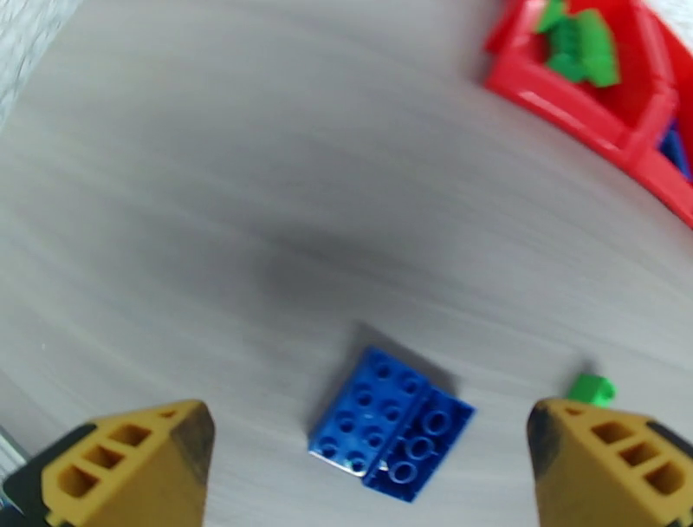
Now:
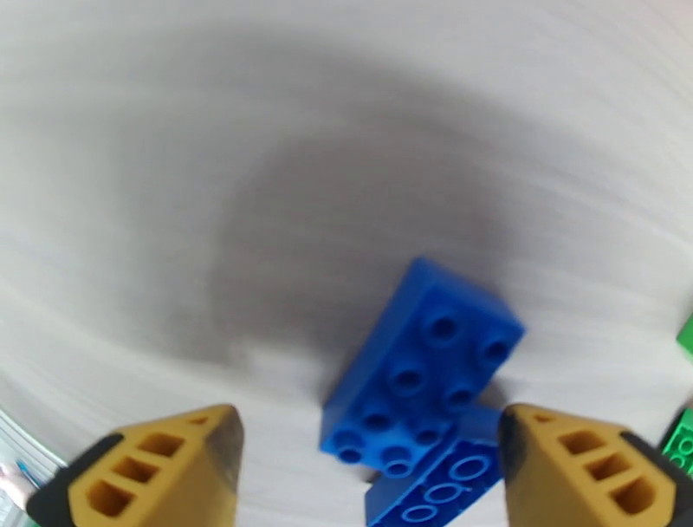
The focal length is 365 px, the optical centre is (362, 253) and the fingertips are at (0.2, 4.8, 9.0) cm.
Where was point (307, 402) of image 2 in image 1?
[293, 429]
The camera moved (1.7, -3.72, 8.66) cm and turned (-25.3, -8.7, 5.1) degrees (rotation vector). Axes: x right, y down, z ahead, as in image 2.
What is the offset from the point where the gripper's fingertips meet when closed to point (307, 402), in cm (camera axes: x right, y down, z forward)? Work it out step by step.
Same point in image 1: (293, 429)
Lens distortion: too large to triangulate
Depth ≈ 11.4 cm
Right of the camera ≈ -1.8 cm
Down from the camera ≈ 5.0 cm
From the fingertips = (right, down, depth) - fingertips = (-1.8, 5.0, 11.4) - (0.2, 4.8, 9.0) = (-2.0, 0.2, 2.4) cm
Between the fingers? no
